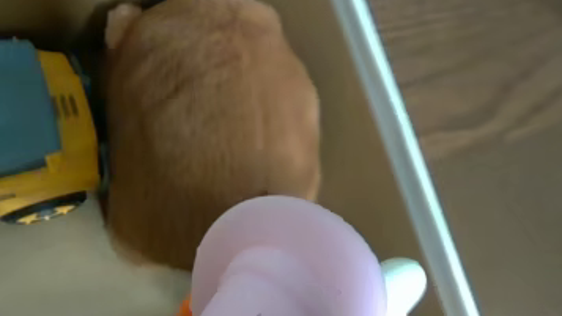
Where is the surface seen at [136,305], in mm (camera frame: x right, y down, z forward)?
(-62, 63, 212)

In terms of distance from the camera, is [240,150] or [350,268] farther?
[240,150]

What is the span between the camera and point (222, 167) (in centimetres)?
15.5

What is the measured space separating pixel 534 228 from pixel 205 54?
259 mm

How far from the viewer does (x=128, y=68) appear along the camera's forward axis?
0.163m

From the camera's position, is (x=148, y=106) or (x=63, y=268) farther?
(x=63, y=268)

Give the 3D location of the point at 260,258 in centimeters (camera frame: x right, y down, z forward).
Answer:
(-0.3, 1.6, 7.8)

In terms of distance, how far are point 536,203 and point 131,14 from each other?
10.91 inches

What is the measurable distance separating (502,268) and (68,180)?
0.257 metres

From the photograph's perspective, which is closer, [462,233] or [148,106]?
[148,106]

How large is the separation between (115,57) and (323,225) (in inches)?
4.51

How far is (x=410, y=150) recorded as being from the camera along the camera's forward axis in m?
0.165

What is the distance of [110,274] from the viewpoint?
21.1cm

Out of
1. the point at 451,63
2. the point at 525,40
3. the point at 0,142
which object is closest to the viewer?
the point at 0,142

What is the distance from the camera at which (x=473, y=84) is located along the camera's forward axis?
33.3cm

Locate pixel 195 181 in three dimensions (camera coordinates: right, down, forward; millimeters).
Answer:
(-26, 7, 155)

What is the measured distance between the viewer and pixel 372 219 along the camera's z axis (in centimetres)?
17.9

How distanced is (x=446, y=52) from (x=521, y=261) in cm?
13.6

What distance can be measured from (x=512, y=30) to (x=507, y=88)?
44 millimetres

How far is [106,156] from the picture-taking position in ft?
0.563

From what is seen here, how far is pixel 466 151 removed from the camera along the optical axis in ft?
1.042

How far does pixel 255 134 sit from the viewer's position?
6.22 inches

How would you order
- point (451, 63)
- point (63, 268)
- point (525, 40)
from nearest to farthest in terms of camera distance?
point (63, 268), point (451, 63), point (525, 40)
